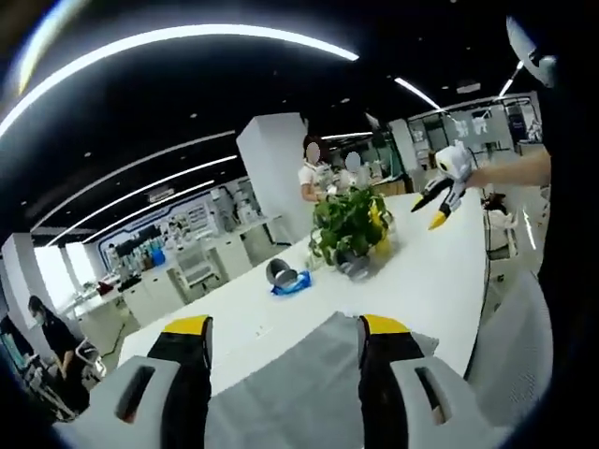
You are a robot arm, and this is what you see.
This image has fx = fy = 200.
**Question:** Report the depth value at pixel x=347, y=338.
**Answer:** 1.5 feet.

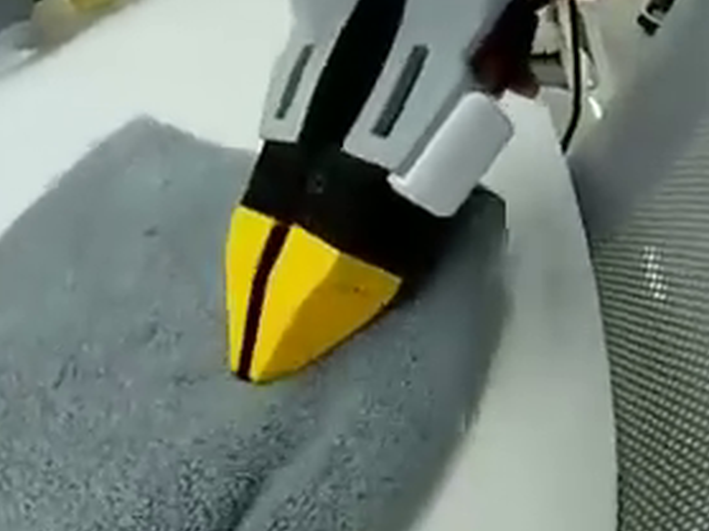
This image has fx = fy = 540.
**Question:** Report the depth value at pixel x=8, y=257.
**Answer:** 0.6 feet.

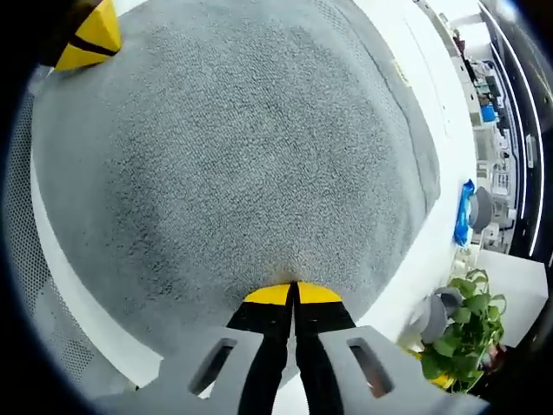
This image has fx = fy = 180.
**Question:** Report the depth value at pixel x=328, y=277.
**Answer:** 0.4 feet.

